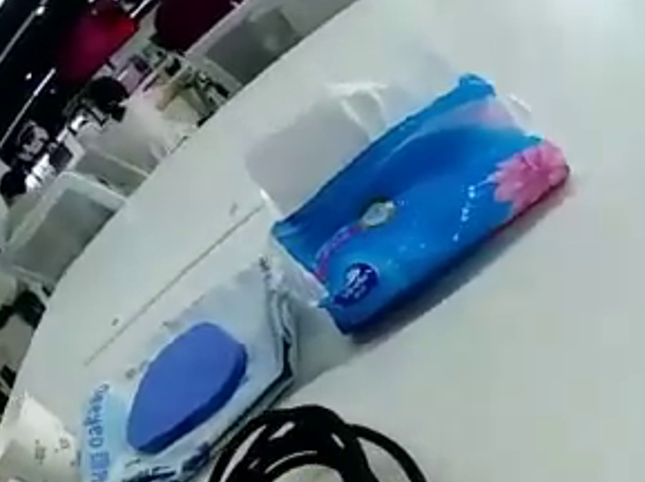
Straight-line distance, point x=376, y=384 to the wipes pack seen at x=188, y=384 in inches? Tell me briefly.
5.5 inches
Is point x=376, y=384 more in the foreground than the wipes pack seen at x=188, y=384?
yes
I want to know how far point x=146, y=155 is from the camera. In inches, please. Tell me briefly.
Somewhere near 110.0 inches.
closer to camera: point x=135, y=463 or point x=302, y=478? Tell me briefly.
Point x=302, y=478 is closer.
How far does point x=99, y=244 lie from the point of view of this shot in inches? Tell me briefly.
Point x=99, y=244 sits about 39.7 inches away.
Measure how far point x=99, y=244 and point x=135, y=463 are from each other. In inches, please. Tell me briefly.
Around 33.2 inches, point to point.
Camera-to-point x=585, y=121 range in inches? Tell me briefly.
I'd estimate 8.9 inches.
